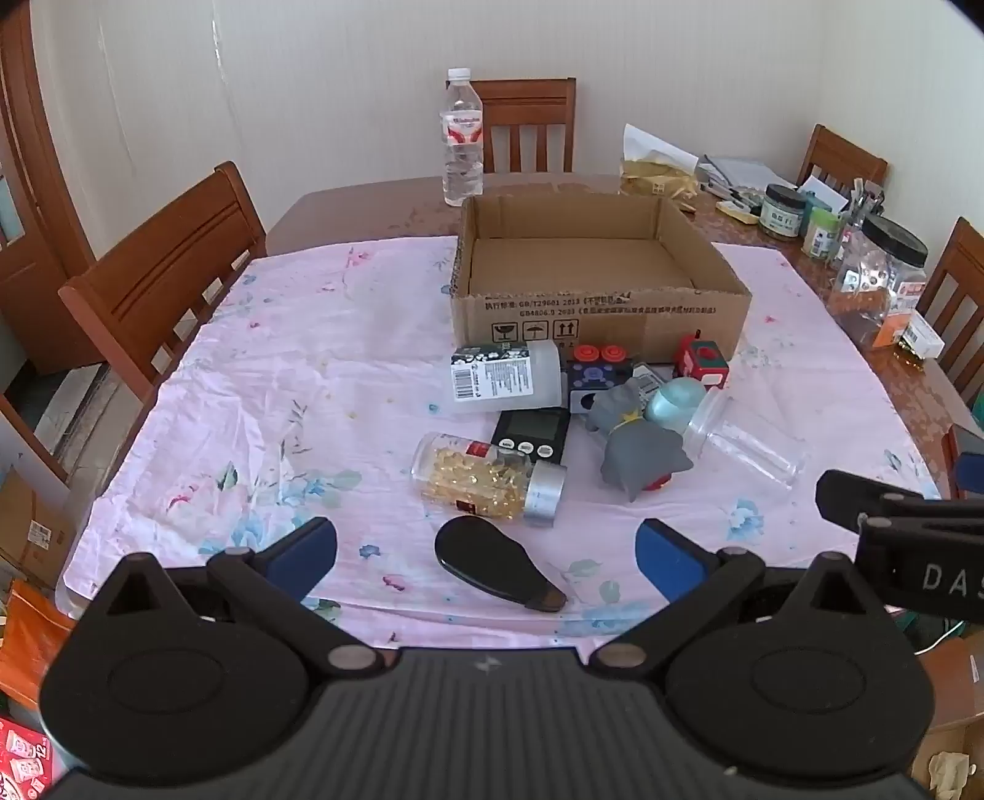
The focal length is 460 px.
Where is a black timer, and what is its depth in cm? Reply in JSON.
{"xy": [532, 432], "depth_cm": 32.8}
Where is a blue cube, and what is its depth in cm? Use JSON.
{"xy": [596, 372], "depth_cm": 32.5}
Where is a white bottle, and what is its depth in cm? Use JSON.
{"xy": [506, 375], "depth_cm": 30.9}
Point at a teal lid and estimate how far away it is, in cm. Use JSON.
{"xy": [675, 404], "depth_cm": 29.1}
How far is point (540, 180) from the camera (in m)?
0.733
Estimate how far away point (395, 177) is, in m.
1.336
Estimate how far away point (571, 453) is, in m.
0.323
